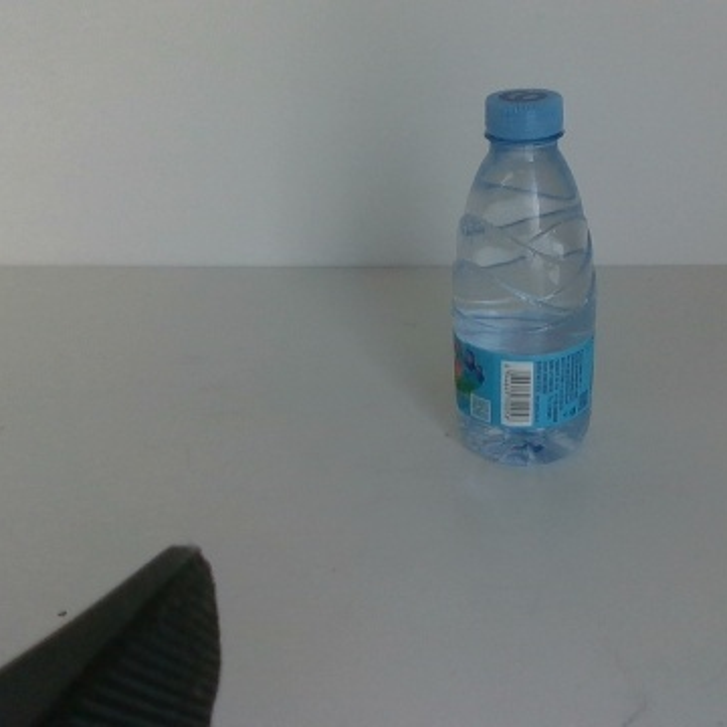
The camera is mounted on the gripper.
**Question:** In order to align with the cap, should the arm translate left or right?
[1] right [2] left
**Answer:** 1

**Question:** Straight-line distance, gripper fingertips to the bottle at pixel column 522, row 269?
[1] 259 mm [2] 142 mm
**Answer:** 1

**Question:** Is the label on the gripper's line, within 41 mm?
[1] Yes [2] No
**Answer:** 2

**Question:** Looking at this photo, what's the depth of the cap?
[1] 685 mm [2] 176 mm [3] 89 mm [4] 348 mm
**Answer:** 4

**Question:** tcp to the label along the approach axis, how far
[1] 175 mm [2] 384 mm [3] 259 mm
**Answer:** 3

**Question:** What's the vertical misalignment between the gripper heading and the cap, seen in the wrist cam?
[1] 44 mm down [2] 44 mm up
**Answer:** 2

